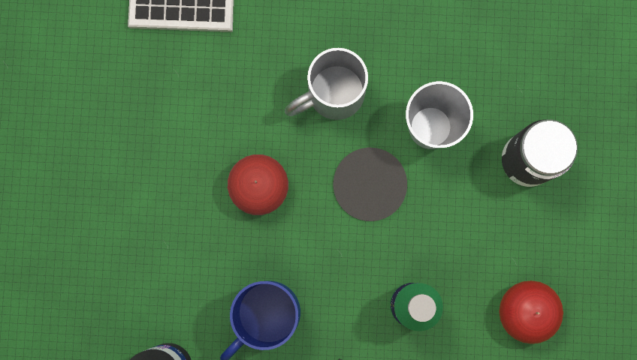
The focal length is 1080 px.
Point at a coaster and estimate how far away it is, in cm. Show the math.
Position in the image: (369, 184)
Opposite edges: (333, 184), (406, 184)
Size in the image = 406 - 333 = 73 px
Real size ≈ 9.0 cm
Distance from the camera = focal length × real size / size in the image = 1080 × 9.0 / 73 = 133.2 cm
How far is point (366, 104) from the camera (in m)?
1.350
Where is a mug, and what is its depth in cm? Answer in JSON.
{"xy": [333, 85], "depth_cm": 134.8}
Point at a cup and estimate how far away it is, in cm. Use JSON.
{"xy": [439, 115], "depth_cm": 134.4}
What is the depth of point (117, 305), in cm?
132.9
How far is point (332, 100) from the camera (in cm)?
134.6
